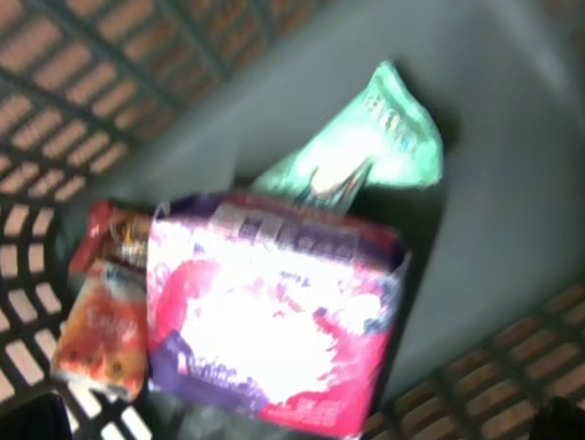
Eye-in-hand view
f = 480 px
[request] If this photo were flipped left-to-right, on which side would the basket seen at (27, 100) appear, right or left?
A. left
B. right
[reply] B
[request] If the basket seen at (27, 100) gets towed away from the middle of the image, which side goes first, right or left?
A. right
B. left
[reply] B
